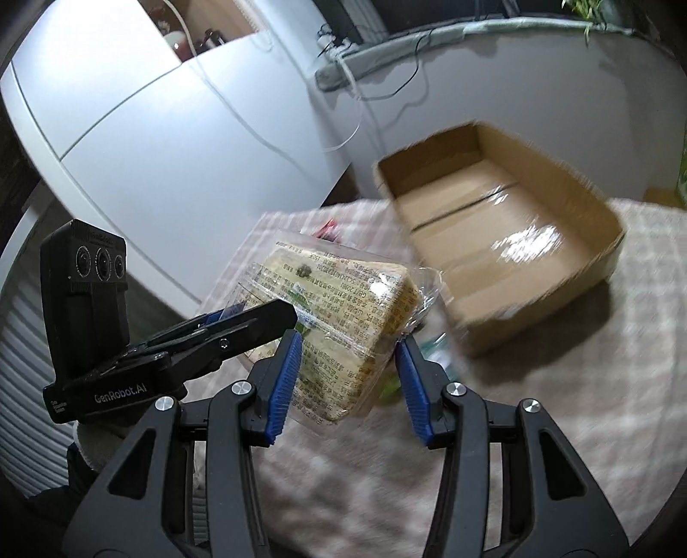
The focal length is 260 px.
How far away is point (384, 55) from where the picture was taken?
0.48 metres

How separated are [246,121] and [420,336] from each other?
0.56 m

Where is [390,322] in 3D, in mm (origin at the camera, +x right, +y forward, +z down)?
(19, 111, 22)

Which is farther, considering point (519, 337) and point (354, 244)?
point (354, 244)

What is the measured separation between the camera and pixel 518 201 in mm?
250

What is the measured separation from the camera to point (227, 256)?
49.6 centimetres

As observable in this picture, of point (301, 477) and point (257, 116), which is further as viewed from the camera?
point (257, 116)

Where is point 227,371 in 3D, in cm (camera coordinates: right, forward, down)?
(-15.1, 29.5, 12.8)

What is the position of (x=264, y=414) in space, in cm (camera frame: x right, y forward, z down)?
(-2.4, 6.8, 4.3)

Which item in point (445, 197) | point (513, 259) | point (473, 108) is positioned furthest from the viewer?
point (473, 108)

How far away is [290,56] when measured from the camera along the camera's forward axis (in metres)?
0.55

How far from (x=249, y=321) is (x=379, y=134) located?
0.72m

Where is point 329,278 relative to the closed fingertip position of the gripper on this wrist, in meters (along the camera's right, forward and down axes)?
(-0.009, 0.006, -0.033)

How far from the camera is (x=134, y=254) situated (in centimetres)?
33.7

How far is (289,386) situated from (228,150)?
0.53m

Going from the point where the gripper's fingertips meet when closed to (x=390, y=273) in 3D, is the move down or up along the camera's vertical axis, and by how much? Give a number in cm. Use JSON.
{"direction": "up", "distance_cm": 3.6}

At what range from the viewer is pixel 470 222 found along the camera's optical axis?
0.27 metres

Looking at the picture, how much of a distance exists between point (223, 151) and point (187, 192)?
120 mm

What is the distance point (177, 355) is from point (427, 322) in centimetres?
19.8

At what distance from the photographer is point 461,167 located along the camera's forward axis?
0.33 m

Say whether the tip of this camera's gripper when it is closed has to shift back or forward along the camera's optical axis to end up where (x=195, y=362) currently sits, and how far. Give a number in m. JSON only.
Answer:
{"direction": "back", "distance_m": 0.040}

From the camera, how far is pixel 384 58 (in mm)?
483

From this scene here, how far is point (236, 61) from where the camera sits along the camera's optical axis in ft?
1.42

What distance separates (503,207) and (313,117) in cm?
60.8

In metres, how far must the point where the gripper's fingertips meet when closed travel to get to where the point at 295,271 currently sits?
0.05

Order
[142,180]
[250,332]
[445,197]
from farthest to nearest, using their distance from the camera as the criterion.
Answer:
[142,180] > [445,197] > [250,332]

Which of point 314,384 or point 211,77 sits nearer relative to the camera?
point 314,384
